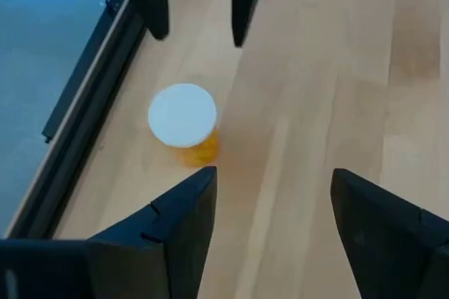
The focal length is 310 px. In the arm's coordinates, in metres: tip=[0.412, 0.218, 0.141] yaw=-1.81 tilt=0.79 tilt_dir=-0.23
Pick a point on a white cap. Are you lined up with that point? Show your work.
White cap: at (182, 107)
Going straight down, the gripper lands at: (262, 233)
Offset right in the image: about -0.053 m
Offset up in the image: about 0.070 m
Image right, in the arm's axes = (cos(yaw), sin(yaw)) = (cos(-1.81), sin(-1.81)) = (-0.237, -0.972)
Image up, in the arm's axes = (-sin(yaw), cos(yaw)) = (0.972, -0.237)
Move = offset right * image right + offset up * image up = -0.053 * (-0.237, -0.972) + 0.070 * (0.972, -0.237) = (0.081, 0.035) m
Goal = tip + move = (0.412, 0.218) + (0.081, 0.035) = (0.493, 0.253) m
Distance to move = sqrt(0.081^2 + 0.035^2) = 0.088 m
Lined up (within 0.02 m)? 0.088 >= 0.02, so no
